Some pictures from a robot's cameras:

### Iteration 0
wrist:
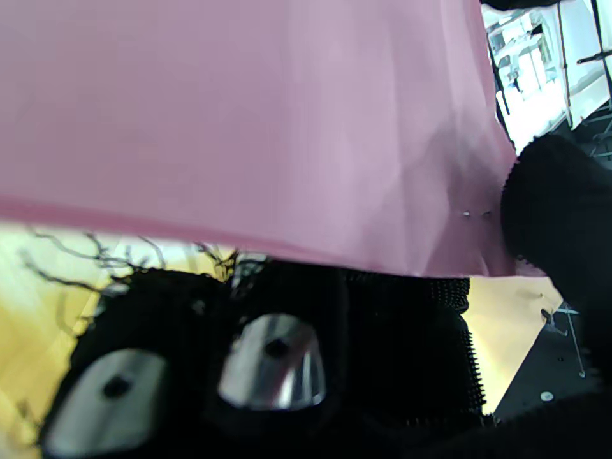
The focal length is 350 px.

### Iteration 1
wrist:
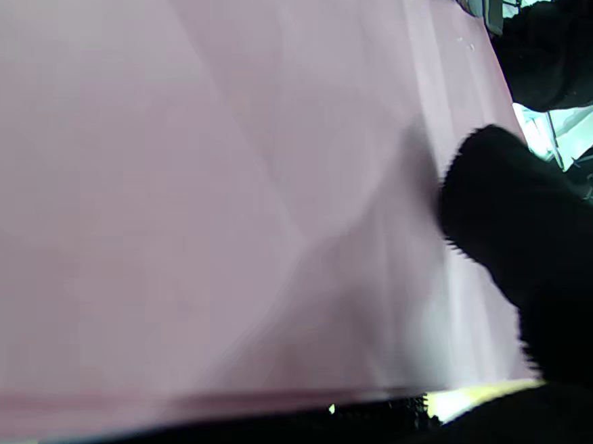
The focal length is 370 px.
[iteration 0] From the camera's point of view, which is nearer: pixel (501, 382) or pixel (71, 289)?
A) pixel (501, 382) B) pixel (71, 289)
B
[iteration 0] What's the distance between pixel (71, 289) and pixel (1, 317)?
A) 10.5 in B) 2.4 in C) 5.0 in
B
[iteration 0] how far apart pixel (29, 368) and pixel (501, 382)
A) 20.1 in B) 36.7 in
B
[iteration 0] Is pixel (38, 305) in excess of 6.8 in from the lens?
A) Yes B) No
A
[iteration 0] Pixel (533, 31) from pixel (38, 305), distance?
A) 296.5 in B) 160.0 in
B
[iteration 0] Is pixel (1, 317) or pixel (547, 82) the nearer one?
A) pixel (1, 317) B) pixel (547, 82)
A
